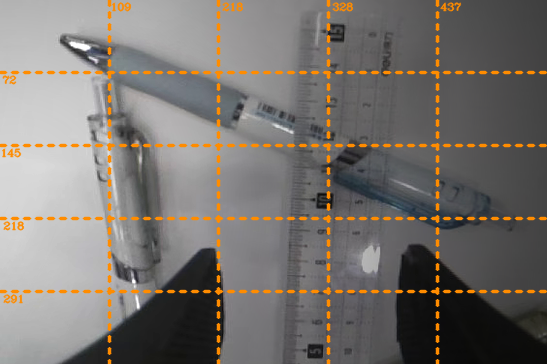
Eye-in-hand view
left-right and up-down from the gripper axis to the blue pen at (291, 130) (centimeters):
0.4 to the left and 2.1 up
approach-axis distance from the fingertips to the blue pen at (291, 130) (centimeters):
3.8
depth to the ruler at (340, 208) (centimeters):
15.5
